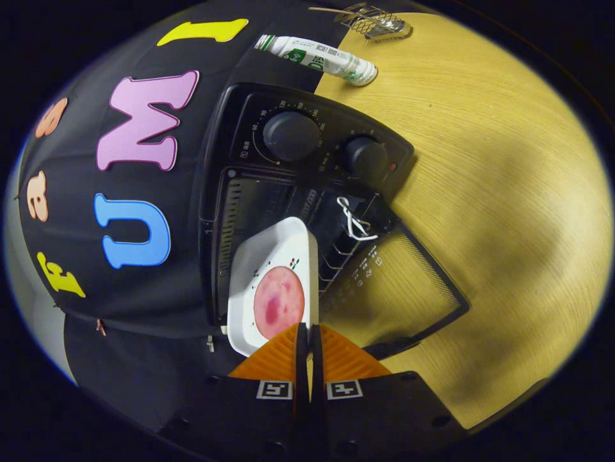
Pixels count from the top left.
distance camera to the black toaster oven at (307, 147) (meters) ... 0.132
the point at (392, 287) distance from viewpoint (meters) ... 0.208
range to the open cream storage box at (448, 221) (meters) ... Not in view
